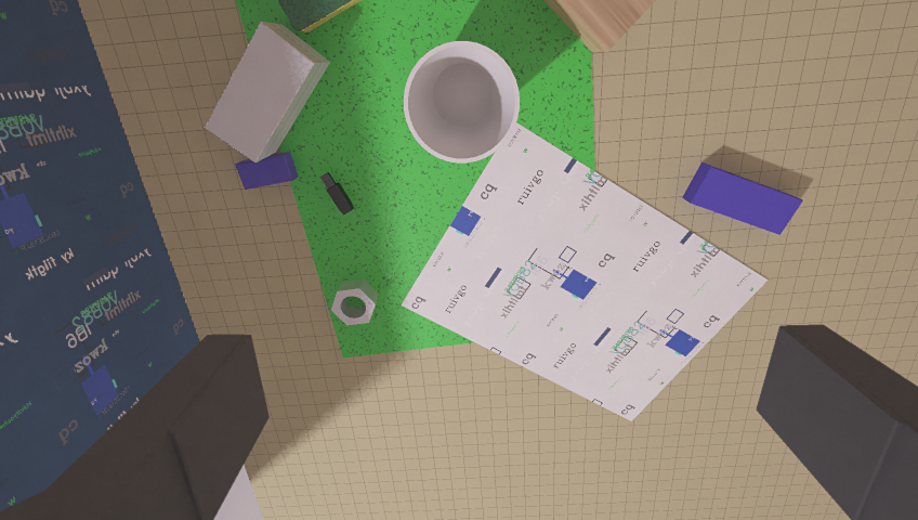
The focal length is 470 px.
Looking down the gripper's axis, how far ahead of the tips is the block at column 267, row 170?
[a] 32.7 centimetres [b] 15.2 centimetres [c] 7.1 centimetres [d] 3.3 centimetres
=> [a] 32.7 centimetres
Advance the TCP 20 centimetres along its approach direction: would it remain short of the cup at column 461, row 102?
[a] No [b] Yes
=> [b] Yes
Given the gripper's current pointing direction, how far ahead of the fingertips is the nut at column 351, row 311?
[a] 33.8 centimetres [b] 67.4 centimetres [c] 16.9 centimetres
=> [a] 33.8 centimetres
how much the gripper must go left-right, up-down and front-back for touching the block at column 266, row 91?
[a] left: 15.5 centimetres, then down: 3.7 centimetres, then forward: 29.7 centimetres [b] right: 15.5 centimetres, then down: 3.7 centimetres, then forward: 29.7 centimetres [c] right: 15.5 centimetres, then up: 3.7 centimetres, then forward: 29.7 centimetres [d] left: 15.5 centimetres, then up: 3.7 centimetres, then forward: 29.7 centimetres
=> [d] left: 15.5 centimetres, then up: 3.7 centimetres, then forward: 29.7 centimetres
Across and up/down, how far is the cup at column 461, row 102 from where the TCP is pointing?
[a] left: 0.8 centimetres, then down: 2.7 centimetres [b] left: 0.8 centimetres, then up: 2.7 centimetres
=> [b] left: 0.8 centimetres, then up: 2.7 centimetres
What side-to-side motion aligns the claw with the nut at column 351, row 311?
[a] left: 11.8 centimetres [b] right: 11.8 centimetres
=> [a] left: 11.8 centimetres
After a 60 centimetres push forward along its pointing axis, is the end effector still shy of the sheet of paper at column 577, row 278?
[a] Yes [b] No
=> [b] No
